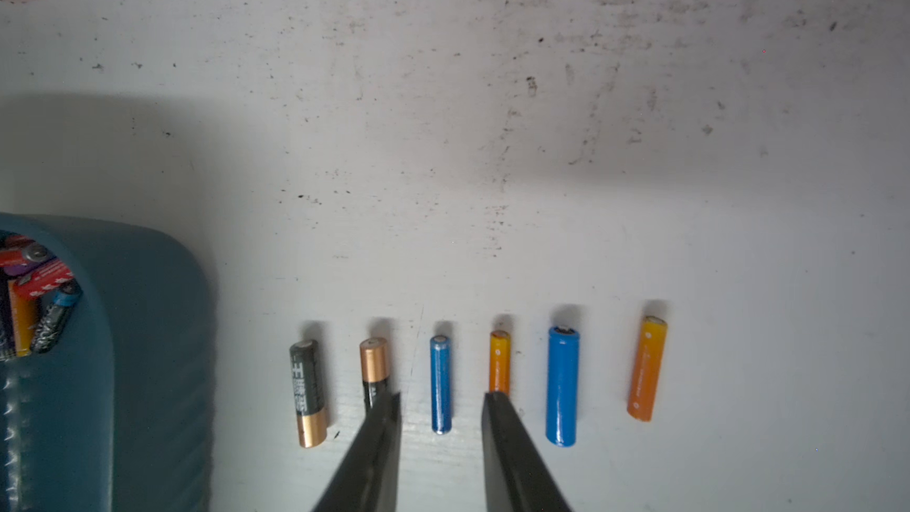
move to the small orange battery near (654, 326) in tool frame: Right 3.9 inches, then down 1.1 inches, then forward 2.4 inches
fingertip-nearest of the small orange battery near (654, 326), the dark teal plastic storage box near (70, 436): The small orange battery
